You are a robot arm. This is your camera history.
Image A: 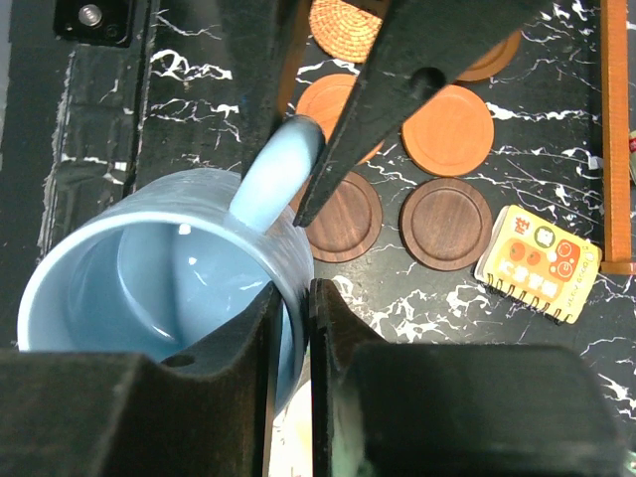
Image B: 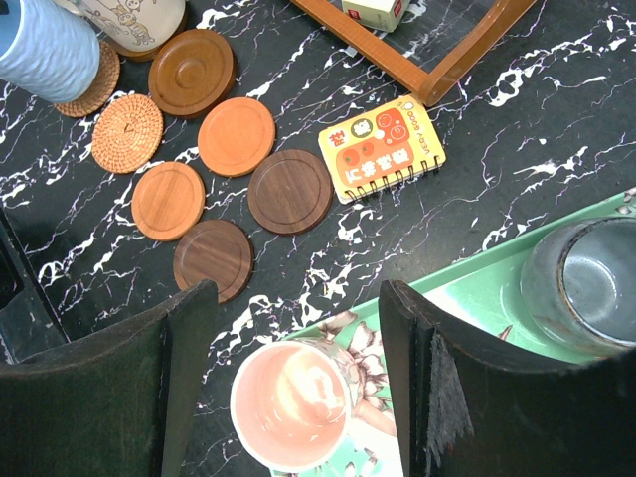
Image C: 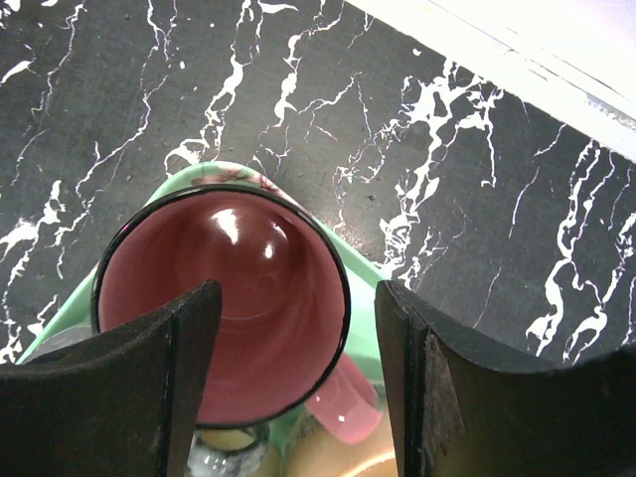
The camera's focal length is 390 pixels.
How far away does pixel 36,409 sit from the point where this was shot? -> Around 2.0 inches.
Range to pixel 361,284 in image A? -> Depth: 14.7 inches.
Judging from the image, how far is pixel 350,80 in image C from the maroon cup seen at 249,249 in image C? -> roughly 5.2 inches
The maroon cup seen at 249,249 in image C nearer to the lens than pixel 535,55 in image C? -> yes
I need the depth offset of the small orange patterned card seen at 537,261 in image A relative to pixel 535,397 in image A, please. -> Roughly 13.3 inches farther from the camera.
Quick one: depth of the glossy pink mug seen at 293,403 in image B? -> The camera is 13.9 inches from the glossy pink mug seen at 293,403 in image B.
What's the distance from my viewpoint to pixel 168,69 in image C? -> Looks like 9.2 inches.
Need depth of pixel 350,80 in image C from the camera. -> The camera is 9.9 inches from pixel 350,80 in image C.
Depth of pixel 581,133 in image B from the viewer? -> Its depth is about 13.5 inches.
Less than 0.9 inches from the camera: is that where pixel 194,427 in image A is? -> no
